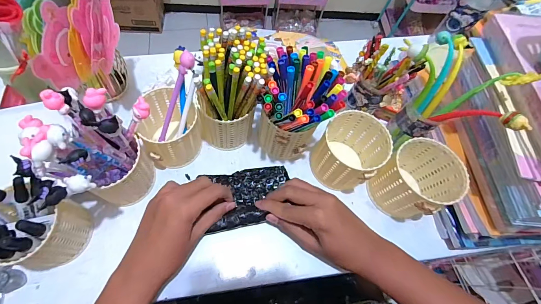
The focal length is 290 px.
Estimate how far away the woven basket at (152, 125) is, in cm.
43.0
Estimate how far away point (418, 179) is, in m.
0.367
